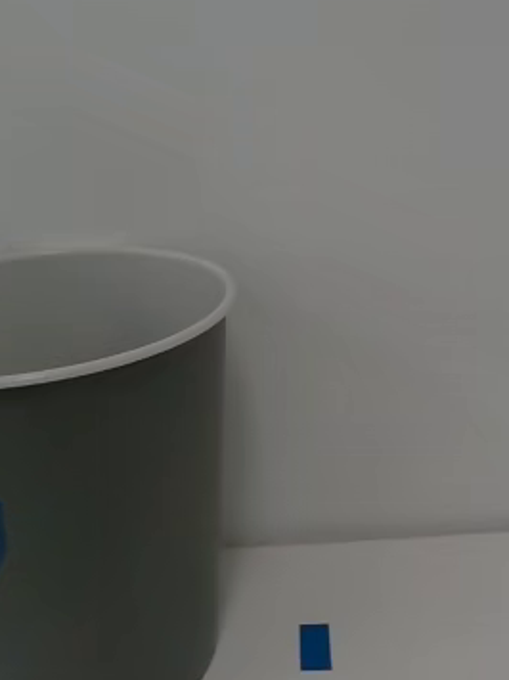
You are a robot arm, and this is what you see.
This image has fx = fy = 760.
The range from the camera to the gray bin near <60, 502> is 33.7 cm.
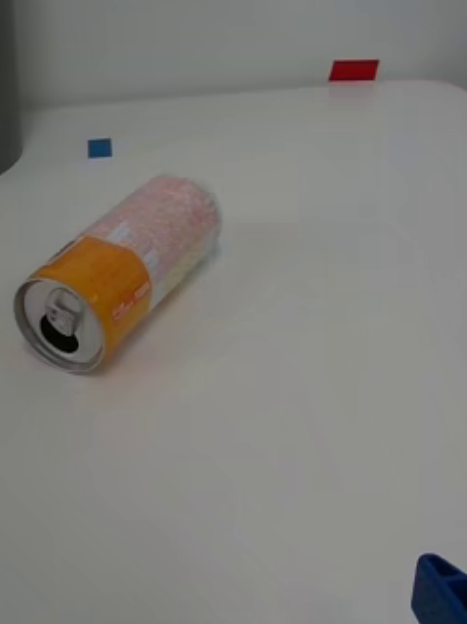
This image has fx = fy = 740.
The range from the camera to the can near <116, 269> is 34.9 cm.
